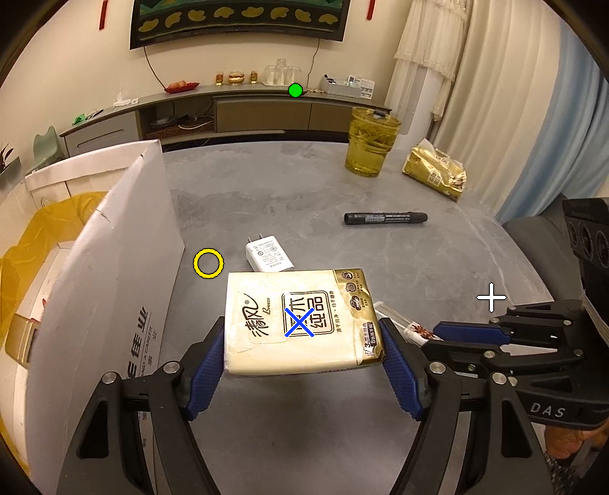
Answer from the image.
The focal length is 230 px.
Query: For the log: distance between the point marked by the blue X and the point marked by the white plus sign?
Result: 289 mm
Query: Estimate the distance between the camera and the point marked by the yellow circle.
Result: 220 mm
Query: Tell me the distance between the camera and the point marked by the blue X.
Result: 104 mm
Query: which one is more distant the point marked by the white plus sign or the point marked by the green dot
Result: the point marked by the green dot
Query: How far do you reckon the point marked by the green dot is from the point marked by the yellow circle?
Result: 1371 mm
